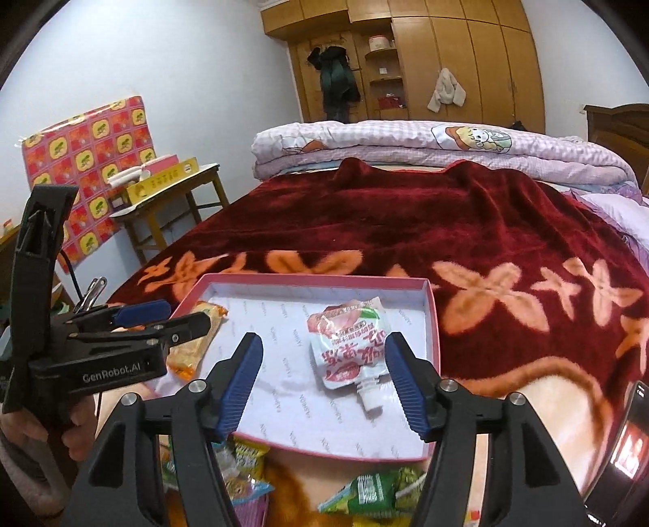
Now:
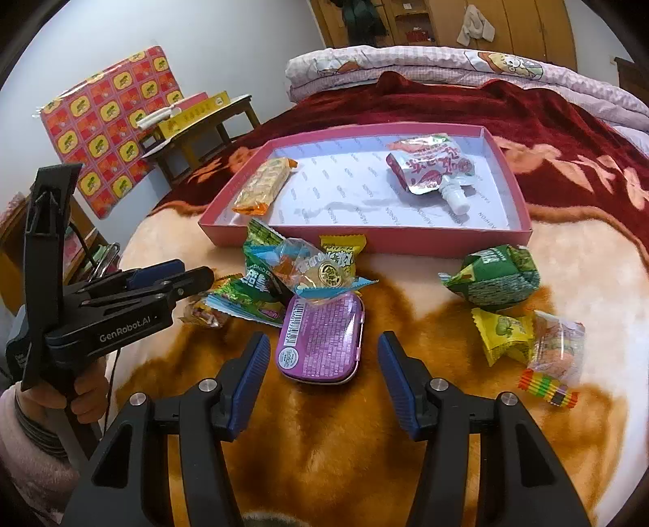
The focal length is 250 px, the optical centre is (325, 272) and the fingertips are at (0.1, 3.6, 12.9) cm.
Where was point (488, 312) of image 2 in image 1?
[368, 521]
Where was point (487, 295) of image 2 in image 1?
[365, 518]
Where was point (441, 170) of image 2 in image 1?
[359, 362]
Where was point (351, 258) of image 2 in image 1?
[256, 461]
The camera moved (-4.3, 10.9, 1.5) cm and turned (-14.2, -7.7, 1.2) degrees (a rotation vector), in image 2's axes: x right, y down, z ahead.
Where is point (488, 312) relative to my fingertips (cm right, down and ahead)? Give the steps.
Same point in image 1: (368, 521)
Lens distortion: too large to triangulate
Depth ≈ 11.5 cm
Right of the camera ≈ 9.0 cm
Down from the camera ≈ 2.2 cm
Offset = (right, down, depth) - fingertips = (9.0, 2.2, 11.5) - (0.1, 3.6, 12.9) = (8.9, -1.4, -1.4) cm
Between the fingers? no
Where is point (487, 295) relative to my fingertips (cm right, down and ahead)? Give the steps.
Same point in image 1: (365, 518)
Lens distortion: too large to triangulate
Depth ≈ 11.0 cm
Right of the camera ≈ 8.4 cm
Down from the camera ≈ 1.2 cm
Offset = (right, down, depth) - fingertips = (8.4, 1.2, 11.0) - (0.1, 3.6, 12.9) = (8.3, -2.4, -1.9) cm
Between the fingers? no
